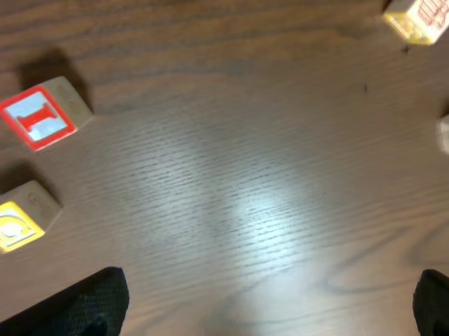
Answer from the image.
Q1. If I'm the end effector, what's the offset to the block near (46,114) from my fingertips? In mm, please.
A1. 122 millimetres to the left, 27 millimetres up and 97 millimetres forward.

